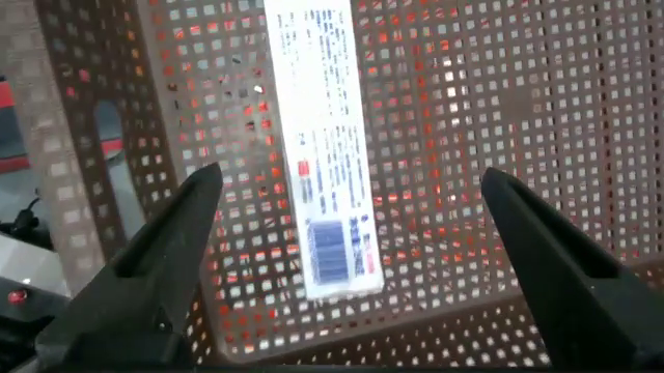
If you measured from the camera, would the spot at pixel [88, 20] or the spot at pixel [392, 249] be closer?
The spot at pixel [88, 20] is in front.
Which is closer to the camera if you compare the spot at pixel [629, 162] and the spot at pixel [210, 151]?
That would be the spot at pixel [210, 151].
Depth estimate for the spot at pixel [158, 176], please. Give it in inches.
Roughly 8.5 inches.
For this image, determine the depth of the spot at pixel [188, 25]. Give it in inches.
Estimated at 8.6 inches.
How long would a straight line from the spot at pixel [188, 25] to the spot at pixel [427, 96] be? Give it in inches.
Somewhere around 6.7 inches.
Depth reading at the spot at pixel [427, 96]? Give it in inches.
Roughly 9.8 inches.
